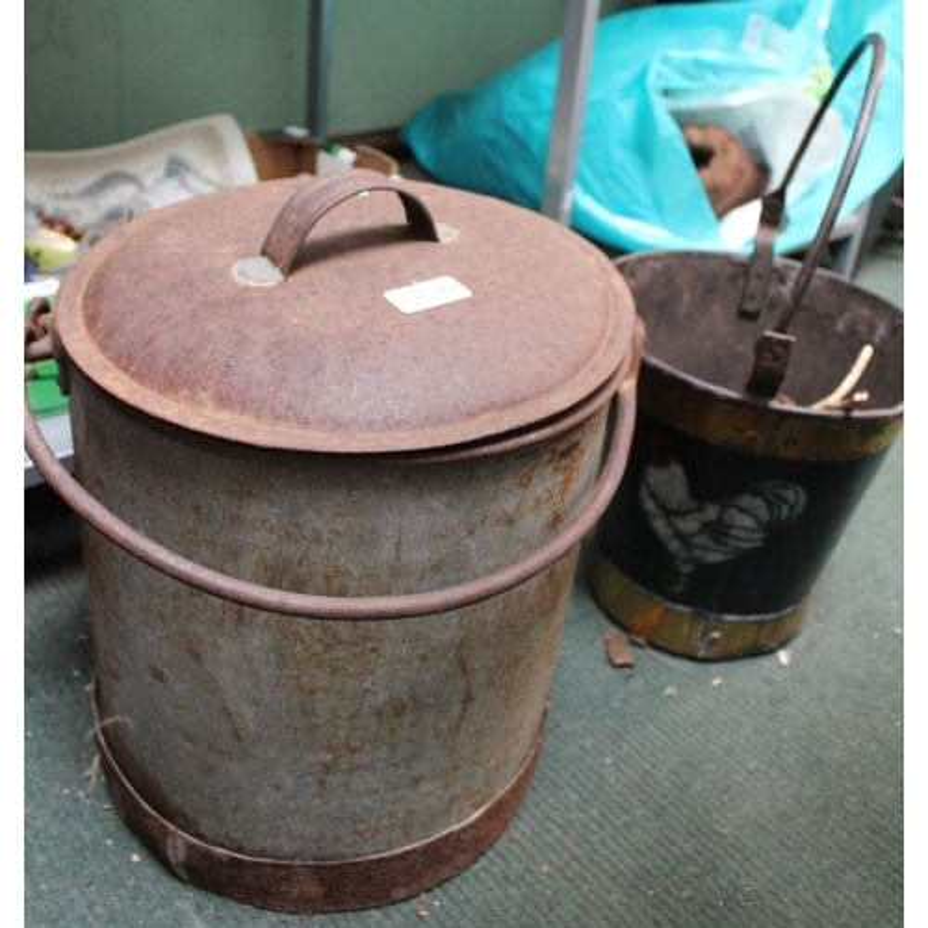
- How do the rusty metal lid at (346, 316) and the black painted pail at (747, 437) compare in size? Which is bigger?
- the black painted pail
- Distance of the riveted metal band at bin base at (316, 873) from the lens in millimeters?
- approx. 1025 millimeters
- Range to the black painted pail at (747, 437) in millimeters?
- approx. 1148 millimeters
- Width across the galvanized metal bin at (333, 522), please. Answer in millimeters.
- approx. 323 millimeters
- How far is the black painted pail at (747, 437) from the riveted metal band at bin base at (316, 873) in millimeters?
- approx. 443 millimeters
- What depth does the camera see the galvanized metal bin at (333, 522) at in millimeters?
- approx. 878 millimeters
